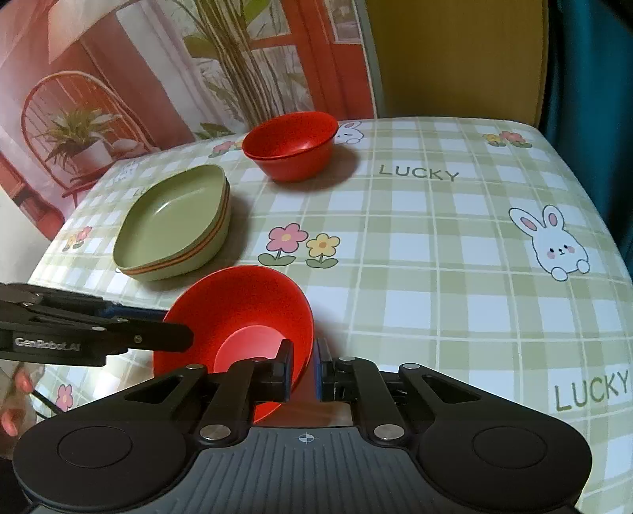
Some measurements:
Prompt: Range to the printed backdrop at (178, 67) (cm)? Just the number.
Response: 41.8

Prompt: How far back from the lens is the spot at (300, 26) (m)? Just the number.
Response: 0.336

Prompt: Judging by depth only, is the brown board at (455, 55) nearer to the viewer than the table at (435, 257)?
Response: No.

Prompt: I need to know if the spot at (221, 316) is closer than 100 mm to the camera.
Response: No.

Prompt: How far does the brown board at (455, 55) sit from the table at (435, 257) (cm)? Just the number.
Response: 37.3

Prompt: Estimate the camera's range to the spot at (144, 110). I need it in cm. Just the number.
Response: 50.8

